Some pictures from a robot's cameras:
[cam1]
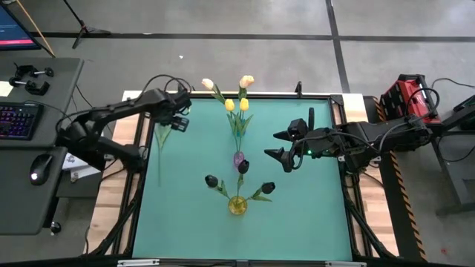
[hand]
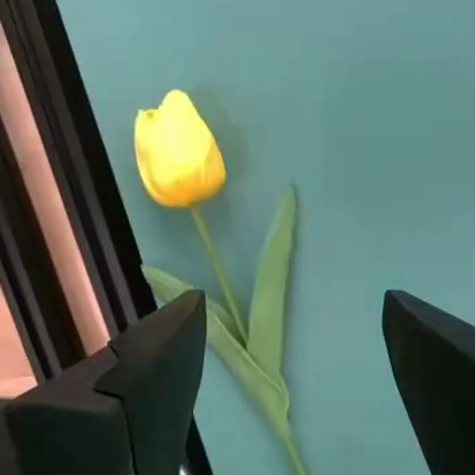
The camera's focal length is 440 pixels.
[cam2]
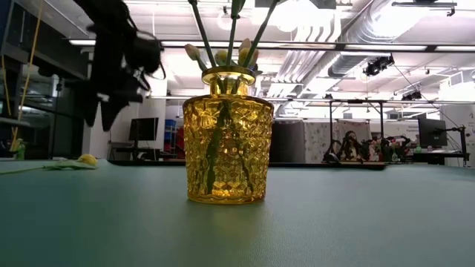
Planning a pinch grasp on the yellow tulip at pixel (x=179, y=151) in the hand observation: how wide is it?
about 39mm
